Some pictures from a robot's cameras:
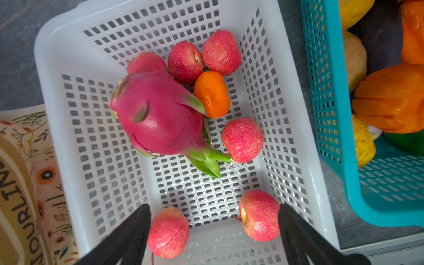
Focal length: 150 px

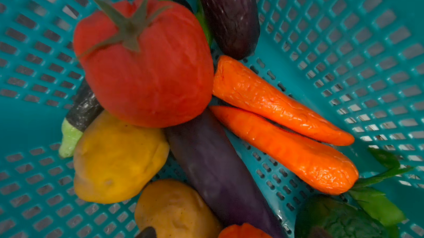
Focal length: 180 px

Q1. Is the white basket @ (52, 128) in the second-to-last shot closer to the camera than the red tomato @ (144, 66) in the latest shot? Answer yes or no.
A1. no

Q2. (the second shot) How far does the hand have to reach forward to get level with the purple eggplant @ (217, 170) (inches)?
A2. roughly 2 in

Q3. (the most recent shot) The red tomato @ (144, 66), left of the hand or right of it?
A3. left

